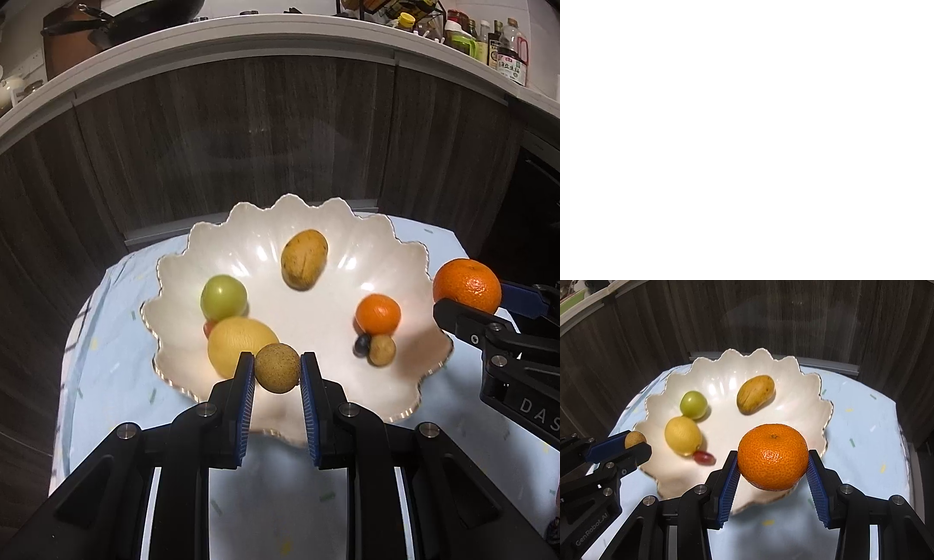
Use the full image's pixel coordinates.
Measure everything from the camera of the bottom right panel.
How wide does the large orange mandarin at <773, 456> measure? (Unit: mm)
44 mm

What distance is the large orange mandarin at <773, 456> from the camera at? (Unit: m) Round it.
0.10 m

